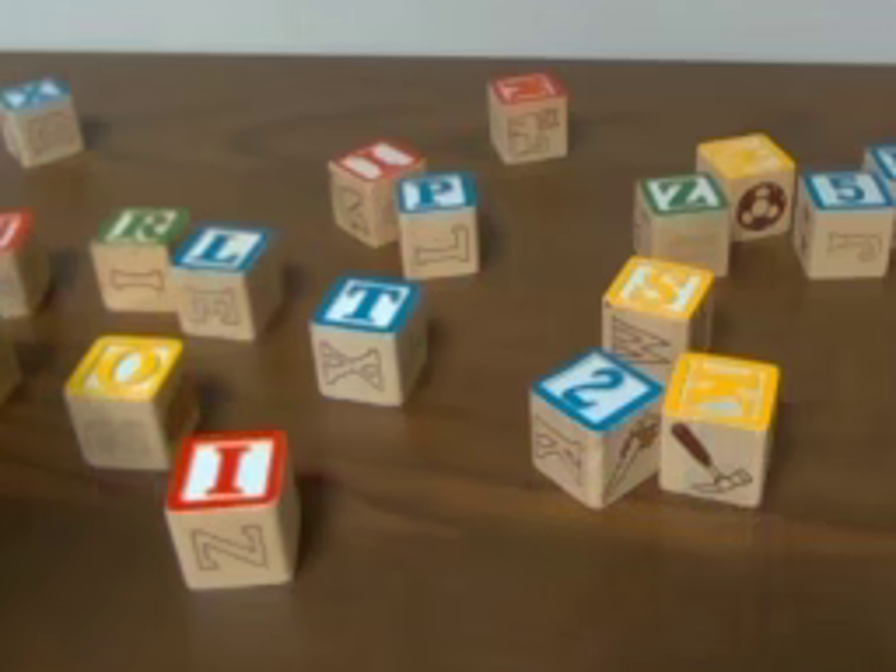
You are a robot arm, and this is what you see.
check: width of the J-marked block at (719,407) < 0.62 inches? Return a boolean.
False
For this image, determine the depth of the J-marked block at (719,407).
12.5 inches.
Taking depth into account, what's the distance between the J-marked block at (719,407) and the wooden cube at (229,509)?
5.4 inches.
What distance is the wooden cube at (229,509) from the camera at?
11.7 inches.
